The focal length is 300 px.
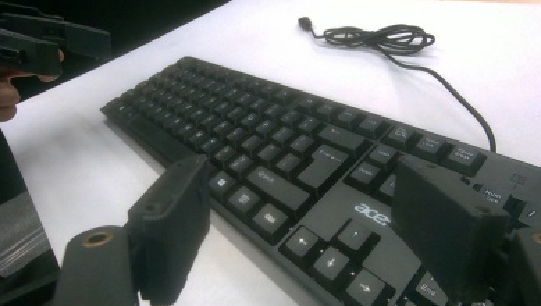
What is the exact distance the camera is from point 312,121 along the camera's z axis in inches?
8.88

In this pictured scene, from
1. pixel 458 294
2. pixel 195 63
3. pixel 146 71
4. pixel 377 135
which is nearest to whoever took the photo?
pixel 458 294

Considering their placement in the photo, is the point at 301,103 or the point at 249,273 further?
the point at 301,103

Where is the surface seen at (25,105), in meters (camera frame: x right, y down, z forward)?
(-0.362, -0.071, 0.448)

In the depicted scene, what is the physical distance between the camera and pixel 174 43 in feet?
1.648

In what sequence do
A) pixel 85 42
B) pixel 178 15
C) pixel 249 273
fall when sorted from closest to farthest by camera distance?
pixel 249 273 < pixel 85 42 < pixel 178 15

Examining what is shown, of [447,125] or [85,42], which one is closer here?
[447,125]

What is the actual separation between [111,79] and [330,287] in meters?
0.436

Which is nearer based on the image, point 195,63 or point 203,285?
point 203,285

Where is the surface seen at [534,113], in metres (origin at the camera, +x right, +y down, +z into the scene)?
(0.188, -0.028, 0.211)

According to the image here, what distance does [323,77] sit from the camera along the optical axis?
0.317m

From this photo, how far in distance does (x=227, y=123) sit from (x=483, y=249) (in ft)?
0.689

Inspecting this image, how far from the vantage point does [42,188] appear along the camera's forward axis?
0.918 feet

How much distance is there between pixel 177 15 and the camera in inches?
25.04

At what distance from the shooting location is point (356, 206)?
168 mm

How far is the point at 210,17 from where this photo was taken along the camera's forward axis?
0.576m

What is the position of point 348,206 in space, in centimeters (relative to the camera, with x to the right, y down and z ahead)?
(4.4, 3.0, 17.0)

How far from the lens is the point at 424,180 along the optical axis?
8.1 centimetres

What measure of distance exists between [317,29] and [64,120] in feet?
1.142

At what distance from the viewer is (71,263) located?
0.057m

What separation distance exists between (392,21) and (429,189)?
14.46 inches

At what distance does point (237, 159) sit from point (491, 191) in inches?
6.09

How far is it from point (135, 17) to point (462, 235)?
674 millimetres
